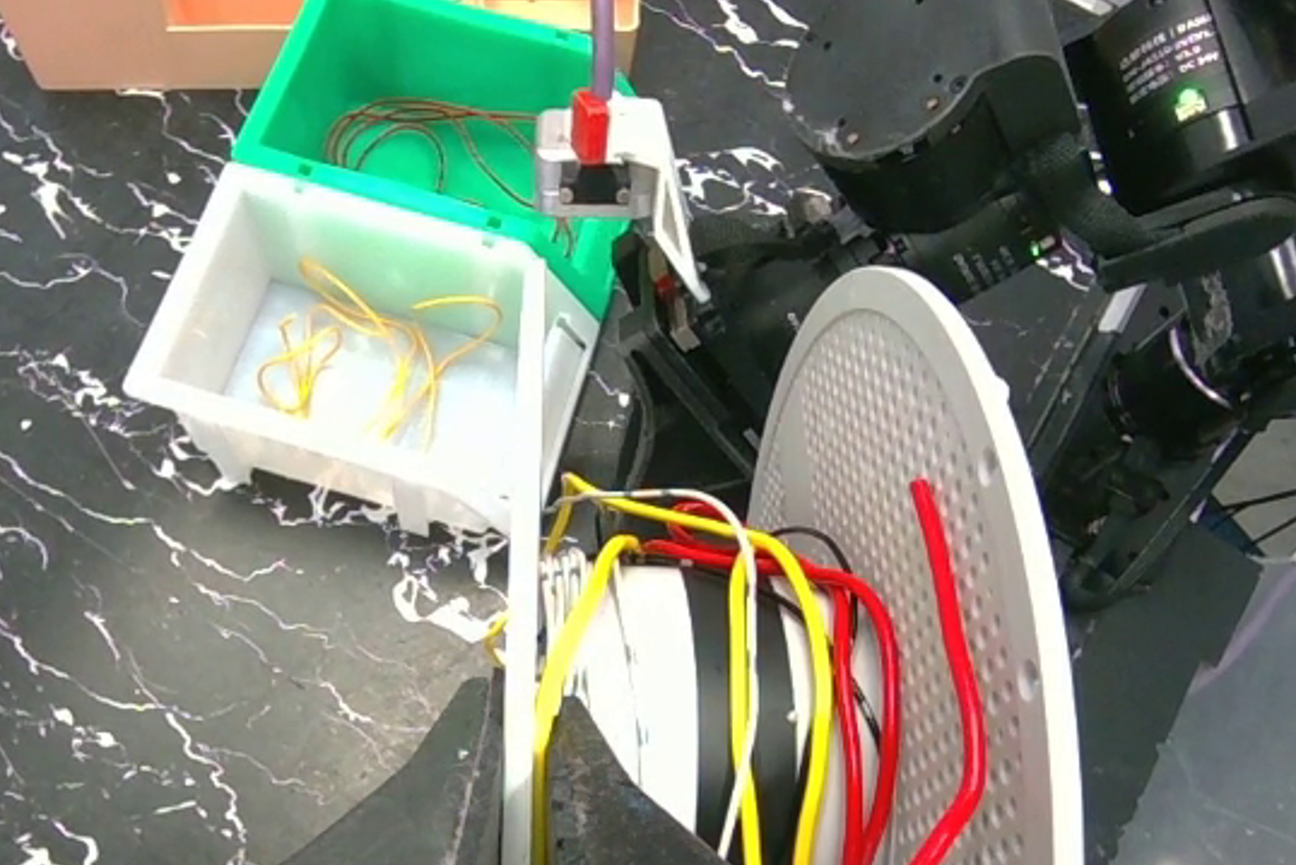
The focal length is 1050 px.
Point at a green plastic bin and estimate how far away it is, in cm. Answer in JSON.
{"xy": [384, 42], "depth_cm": 52.7}
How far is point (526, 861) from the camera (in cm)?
10.6
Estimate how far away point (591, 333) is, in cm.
50.0
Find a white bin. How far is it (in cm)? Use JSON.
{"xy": [405, 259], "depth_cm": 48.3}
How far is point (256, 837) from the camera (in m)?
0.46
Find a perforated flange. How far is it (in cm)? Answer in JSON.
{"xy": [887, 403], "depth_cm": 17.1}
